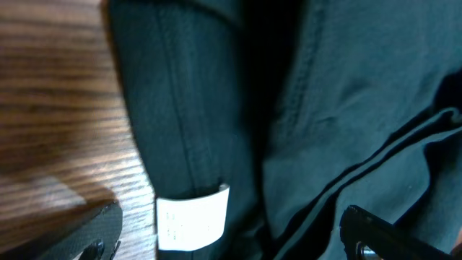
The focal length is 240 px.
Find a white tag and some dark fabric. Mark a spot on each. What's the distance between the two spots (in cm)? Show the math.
White tag: pixel (191, 219), depth ~ 10.6 cm
Dark fabric: pixel (292, 97), depth ~ 9.6 cm
Difference across the image ~ 6.9 cm
Depth difference = 10.6 - 9.6 = 1.0 cm
Straight-line distance = sqrt(difference across the image**2 + depth difference**2) = sqrt(6.9**2 + 1.0**2) = 7.0 cm
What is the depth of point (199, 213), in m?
0.106
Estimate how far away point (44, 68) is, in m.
0.069
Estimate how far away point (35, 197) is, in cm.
8.0
